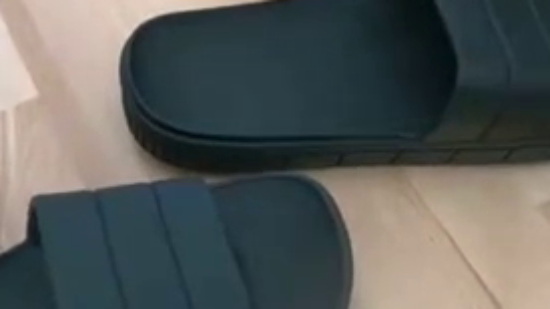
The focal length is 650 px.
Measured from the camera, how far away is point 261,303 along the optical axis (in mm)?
246

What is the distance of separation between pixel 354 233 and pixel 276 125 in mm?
60

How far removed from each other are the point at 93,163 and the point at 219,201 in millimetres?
74

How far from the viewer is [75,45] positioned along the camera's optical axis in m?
0.343

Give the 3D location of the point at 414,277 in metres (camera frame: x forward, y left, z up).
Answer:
(0.288, -0.061, -0.055)

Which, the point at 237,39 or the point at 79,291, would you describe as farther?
the point at 237,39

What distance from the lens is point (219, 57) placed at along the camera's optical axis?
12.13 inches

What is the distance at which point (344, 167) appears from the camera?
0.312 m

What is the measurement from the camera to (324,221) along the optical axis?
0.268 m

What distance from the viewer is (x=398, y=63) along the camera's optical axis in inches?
12.25

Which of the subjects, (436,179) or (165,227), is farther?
(436,179)

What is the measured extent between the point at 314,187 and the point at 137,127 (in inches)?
3.27

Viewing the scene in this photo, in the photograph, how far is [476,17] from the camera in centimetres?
29.1

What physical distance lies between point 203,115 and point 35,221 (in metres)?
0.093

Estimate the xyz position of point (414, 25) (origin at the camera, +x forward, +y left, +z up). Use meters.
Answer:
(0.312, -0.063, 0.059)

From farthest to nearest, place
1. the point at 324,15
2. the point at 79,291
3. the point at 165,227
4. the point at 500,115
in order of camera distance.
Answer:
the point at 324,15 → the point at 500,115 → the point at 165,227 → the point at 79,291

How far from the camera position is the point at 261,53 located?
312 mm

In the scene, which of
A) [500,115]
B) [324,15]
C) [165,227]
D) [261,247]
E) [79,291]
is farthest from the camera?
[324,15]

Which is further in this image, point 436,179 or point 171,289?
point 436,179

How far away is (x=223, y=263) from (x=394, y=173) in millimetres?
117

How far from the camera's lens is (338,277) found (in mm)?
259

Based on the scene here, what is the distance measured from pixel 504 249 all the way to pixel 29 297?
0.207 meters

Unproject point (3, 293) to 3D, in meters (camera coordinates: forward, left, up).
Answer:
(0.239, 0.105, -0.053)
